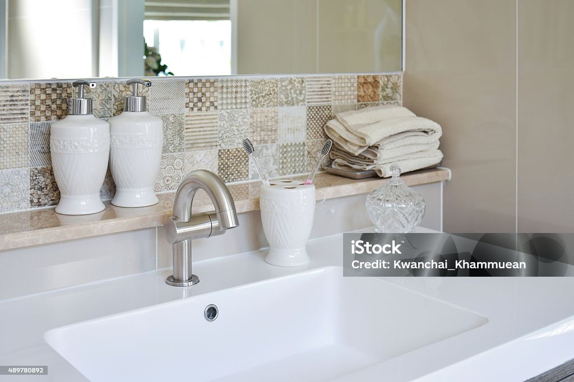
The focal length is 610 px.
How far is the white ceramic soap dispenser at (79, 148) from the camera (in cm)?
108.2
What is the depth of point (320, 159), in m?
1.26
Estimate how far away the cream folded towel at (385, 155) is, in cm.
144.4
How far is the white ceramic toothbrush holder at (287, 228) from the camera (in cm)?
119.4
